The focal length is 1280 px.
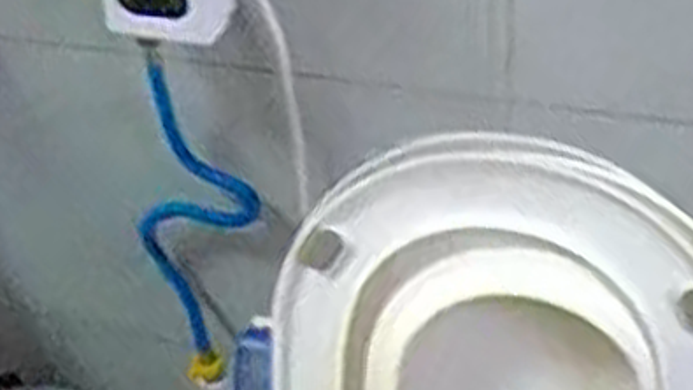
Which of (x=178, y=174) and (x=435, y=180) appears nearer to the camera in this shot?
(x=435, y=180)

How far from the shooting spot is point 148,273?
133.6 cm

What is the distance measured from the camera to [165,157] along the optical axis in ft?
4.17

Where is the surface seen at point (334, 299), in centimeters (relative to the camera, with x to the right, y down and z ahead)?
(-1.0, 8.0, 99.6)

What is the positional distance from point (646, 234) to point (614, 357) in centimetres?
10.8

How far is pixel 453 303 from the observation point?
3.158 ft

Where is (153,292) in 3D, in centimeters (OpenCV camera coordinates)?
(-20.5, 10.4, 135.6)

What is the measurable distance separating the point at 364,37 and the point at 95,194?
0.38m

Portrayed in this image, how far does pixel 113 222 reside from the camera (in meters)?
1.34

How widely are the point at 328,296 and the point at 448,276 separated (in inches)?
3.95

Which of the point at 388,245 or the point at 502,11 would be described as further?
the point at 502,11

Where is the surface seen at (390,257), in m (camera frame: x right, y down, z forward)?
(0.032, 0.046, 0.963)

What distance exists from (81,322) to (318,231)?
51.4 centimetres

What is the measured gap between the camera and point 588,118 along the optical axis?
1.09 metres

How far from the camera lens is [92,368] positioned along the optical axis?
1.40 meters

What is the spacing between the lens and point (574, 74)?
1.08 metres

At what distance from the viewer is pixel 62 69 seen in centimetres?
124.6

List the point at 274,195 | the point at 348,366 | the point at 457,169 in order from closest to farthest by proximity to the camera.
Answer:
the point at 457,169, the point at 348,366, the point at 274,195

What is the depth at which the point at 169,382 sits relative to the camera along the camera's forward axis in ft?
4.56

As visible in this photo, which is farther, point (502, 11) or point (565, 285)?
point (502, 11)

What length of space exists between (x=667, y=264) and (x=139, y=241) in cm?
61.0

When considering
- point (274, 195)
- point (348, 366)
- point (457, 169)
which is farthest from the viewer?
point (274, 195)

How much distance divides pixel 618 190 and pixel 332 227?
0.21 metres
